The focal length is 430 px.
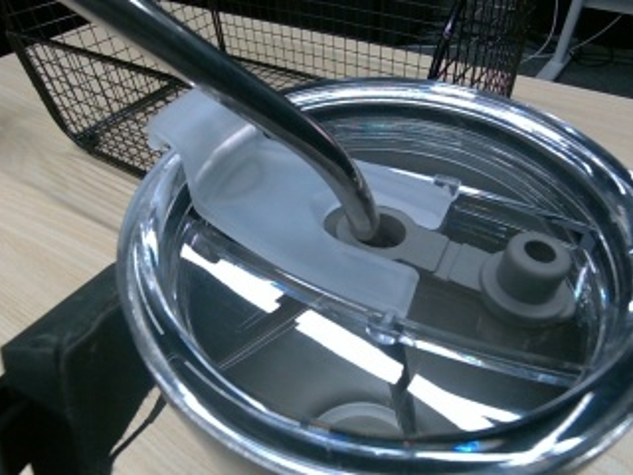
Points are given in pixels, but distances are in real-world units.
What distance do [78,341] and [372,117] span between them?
9.1cm

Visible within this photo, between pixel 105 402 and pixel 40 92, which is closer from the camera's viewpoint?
pixel 105 402

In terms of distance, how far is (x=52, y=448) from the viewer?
0.062m

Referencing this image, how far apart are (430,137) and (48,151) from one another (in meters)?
0.386

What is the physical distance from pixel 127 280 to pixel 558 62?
2.064 metres

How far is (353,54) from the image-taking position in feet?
1.640

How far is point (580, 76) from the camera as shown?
5.623 feet

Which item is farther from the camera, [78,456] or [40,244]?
[40,244]

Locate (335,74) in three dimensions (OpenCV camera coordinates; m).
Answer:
(0.021, -0.178, 0.466)

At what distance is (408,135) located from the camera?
117 millimetres

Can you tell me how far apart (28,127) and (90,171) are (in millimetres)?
113

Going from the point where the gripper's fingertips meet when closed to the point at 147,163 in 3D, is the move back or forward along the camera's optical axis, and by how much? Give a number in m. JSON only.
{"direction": "forward", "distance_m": 0.251}

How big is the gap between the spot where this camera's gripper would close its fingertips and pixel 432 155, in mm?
33

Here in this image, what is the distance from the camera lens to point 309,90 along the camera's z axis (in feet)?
0.412

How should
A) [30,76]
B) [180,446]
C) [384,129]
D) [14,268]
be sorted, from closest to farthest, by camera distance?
[384,129] < [180,446] < [14,268] < [30,76]

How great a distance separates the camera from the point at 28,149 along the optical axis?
39.4cm

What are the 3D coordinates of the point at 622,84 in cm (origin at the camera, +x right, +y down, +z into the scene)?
(123.4, -61.9, 165.5)

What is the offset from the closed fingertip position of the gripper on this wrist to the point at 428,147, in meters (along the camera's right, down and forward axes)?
(0.015, -0.031, 0.003)

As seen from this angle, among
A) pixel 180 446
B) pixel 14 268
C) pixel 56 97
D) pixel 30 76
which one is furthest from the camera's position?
pixel 56 97

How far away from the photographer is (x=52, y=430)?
6.1 centimetres

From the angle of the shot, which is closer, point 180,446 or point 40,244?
point 180,446

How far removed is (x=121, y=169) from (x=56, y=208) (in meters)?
0.057

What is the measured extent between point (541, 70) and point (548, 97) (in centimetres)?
160.1

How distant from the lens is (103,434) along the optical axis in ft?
0.222

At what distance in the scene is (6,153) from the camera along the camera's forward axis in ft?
1.286

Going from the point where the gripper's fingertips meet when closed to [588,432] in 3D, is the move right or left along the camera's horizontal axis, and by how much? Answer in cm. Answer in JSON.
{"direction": "right", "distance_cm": 2.1}

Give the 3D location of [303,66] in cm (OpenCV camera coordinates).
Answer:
(-1.4, -19.2, 48.3)
